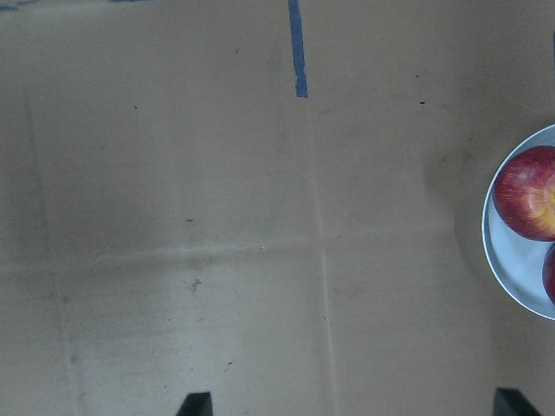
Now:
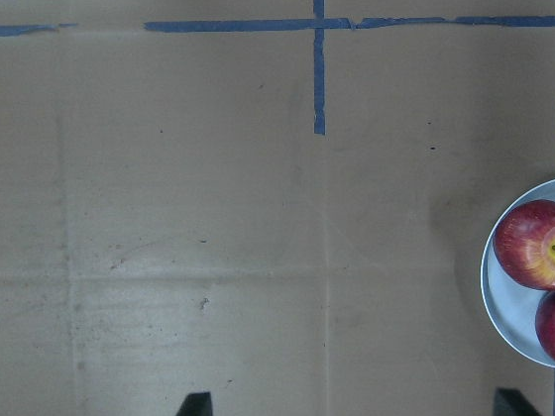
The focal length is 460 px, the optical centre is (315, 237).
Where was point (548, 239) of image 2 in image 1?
[550, 185]
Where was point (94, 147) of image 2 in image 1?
[67, 129]
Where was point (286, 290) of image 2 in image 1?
[281, 264]
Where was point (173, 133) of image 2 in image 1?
[149, 108]
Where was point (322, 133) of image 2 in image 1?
[305, 95]
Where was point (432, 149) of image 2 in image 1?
[422, 103]
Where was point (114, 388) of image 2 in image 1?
[111, 380]
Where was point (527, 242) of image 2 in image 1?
[529, 190]
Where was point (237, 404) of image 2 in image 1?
[239, 387]
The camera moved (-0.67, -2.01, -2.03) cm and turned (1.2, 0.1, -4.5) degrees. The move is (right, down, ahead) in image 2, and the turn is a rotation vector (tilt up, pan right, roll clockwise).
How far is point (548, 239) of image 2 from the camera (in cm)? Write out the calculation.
Match in image 1: (550, 185)
Lens distortion: small
Corrected for the turn = (550, 185) rotated by (-1.2, -0.1, 4.5) degrees = (552, 213)
Shift in y = 213 − 239 = -26 px
Pixels from centre = 213 − 237 = -24 px
Depth = (focal length × move down − pixels from centre × move ahead) / shift = (460 × (-2.01) − (-24) × (-2.03)) / (-26) = (-924.6 − 48.72) / (-26) = -973.32 / (-26) = 37.4 cm
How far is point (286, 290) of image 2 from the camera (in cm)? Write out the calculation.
Match in image 1: (281, 264)
Lens distortion: small
Corrected for the turn = (281, 264) rotated by (-1.2, -0.1, 4.5) degrees = (278, 271)
Shift in y = 271 − 290 = -19 px
Pixels from centre = 271 − 237 = 34 px
Depth = (focal length × move down − pixels from centre × move ahead) / shift = (460 × (-2.01) − 34 × (-2.03)) / (-19) = (-924.6 − (-69.02)) / (-19) = -855.58 / (-19) = 45.0 cm
